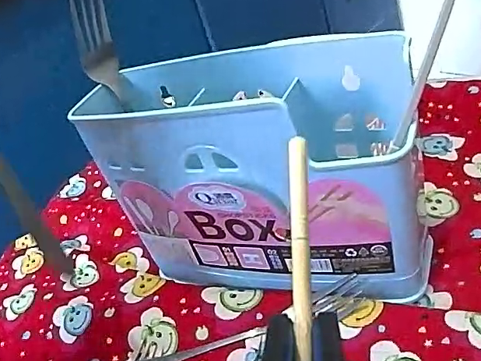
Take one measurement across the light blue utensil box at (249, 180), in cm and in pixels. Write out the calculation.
Real size ≈ 14.2 cm
Opposite edges: (235, 50), (261, 288)
Apparent size = √((261 - 235)² + (288 - 50)²) = 239 px
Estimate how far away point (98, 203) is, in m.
0.429
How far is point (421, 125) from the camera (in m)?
0.399
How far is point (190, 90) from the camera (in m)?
0.284
